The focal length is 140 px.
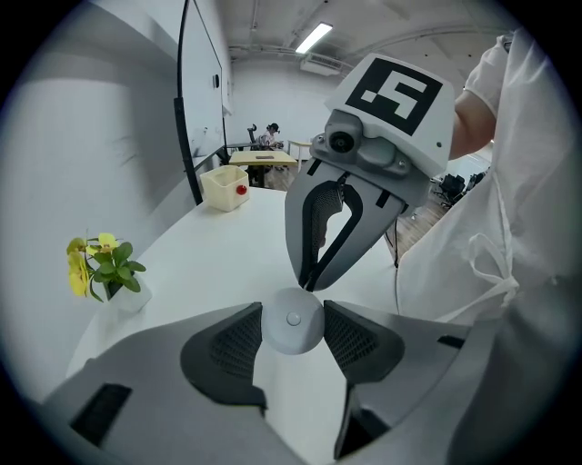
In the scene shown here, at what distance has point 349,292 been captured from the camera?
0.225m

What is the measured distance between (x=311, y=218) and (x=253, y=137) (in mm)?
3984

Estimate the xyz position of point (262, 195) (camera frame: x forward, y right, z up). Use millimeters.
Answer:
(483, -99, 140)

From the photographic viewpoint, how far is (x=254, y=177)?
216.4 cm

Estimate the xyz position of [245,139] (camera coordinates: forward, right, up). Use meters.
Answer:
(3.312, -1.254, 2.683)

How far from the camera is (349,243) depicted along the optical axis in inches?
4.42

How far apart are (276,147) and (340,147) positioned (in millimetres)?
3775

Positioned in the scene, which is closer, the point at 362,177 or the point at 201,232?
the point at 362,177

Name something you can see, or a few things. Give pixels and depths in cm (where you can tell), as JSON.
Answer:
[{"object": "tape measure", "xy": [294, 321], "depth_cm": 7.0}, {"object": "potted yellow flower", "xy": [105, 268]}, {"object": "cream bin", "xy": [224, 189], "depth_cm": 34.3}]

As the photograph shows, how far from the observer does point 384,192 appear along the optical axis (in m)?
0.105

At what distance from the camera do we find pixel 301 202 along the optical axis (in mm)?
127

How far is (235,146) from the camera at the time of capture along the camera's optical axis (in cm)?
227.0

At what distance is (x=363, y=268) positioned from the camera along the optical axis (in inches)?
10.48

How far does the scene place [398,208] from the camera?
0.328ft

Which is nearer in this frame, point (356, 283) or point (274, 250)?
point (356, 283)

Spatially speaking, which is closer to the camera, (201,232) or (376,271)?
(376,271)

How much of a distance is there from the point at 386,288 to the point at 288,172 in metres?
3.559

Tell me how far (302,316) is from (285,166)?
12.513 feet
